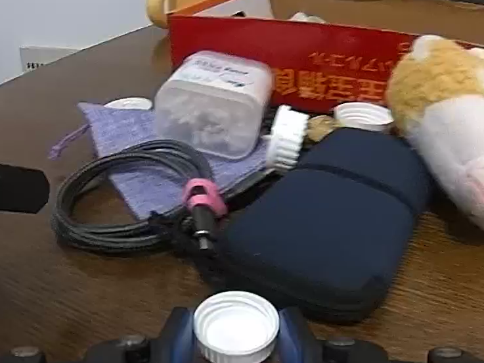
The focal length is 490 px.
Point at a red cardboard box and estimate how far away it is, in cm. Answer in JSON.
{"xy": [338, 60], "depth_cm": 32.9}
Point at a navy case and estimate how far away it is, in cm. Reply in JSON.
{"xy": [320, 244], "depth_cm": 19.2}
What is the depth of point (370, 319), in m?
0.189
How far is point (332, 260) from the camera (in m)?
0.184
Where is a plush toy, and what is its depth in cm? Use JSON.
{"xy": [458, 105], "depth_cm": 22.0}
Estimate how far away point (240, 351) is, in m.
0.139
